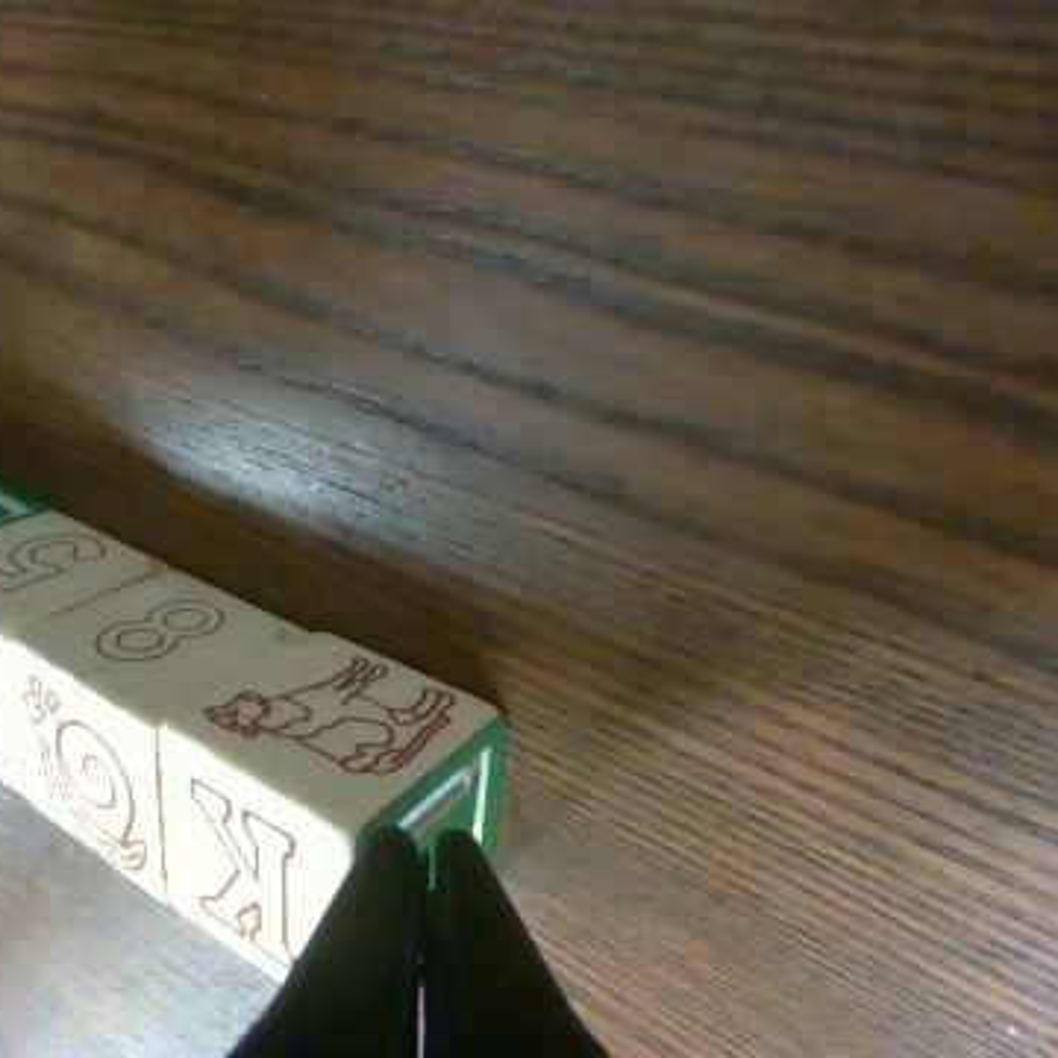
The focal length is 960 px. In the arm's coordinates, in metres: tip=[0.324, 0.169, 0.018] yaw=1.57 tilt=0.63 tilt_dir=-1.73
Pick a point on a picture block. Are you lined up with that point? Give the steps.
Picture block: pixel (330, 747)
Spot straight below the gripper: (550, 752)
Offset right in the picture: about -0.017 m
Offset up in the picture: about 0.005 m
Picture right, in the arm's axes = (cos(yaw), sin(yaw)) = (cos(1.57), sin(1.57)) = (0.001, 1.000)
Picture up, in the arm's axes = (-sin(yaw), cos(yaw)) = (-1.000, 0.001)
Move = offset right * picture right + offset up * picture up = -0.017 * (0.001, 1.000) + 0.005 * (-1.000, 0.001) = (-0.005, -0.017) m
Goal = tip + move = (0.324, 0.169) + (-0.005, -0.017) = (0.319, 0.152) m
Length of the move = sqrt((-0.005)^2 + (-0.017)^2) = 0.018 m
Lined up (within 0.02 m)? 0.018 < 0.02, so yes
